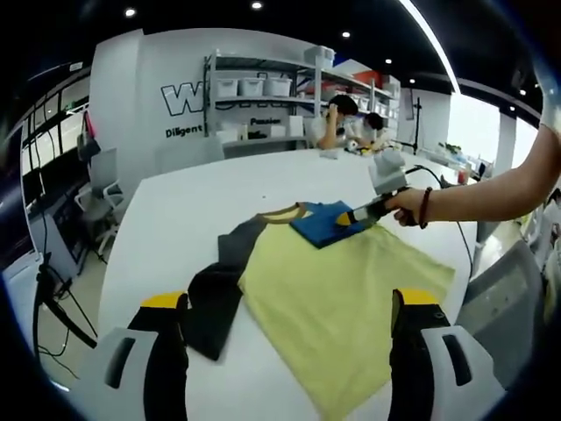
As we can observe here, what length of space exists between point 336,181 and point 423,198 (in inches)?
19.35

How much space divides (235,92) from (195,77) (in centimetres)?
78.1

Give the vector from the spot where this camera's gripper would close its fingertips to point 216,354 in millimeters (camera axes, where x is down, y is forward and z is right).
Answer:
(124, 37, -80)

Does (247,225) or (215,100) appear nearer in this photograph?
(247,225)

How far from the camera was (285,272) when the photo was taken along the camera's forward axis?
305 mm

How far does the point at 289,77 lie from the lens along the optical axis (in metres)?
2.626

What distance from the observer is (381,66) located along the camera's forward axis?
350.4cm

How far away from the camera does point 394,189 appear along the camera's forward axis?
0.284 m

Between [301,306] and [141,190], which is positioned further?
[141,190]

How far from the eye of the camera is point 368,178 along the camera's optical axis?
0.767 m

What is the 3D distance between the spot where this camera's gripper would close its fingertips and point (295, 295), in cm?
16.1

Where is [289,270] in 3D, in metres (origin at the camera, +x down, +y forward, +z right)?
(0.104, 0.308, 0.009)

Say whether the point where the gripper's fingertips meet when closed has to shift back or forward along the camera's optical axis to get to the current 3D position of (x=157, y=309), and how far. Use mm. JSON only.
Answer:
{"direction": "back", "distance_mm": 51}

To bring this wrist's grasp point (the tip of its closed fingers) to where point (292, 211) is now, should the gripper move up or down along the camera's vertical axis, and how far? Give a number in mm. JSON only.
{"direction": "up", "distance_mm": 46}

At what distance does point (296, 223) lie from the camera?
437 millimetres

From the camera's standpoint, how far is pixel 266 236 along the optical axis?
0.392 meters

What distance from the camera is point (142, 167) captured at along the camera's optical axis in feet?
6.251

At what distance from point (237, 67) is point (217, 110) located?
72.8 cm

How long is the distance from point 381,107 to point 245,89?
3188mm

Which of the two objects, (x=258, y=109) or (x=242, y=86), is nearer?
(x=242, y=86)

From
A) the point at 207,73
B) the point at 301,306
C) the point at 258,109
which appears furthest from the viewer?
the point at 258,109

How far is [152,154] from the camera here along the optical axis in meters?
1.962

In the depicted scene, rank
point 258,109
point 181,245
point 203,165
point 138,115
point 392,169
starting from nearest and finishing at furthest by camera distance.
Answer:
point 392,169 → point 181,245 → point 203,165 → point 138,115 → point 258,109

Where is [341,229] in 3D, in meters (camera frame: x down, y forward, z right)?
(0.044, 0.408, 0.129)

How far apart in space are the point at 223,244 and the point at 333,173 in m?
0.619

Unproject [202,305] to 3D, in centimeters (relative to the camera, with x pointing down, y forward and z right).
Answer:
(13.9, 22.6, -11.9)

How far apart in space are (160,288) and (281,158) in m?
0.932
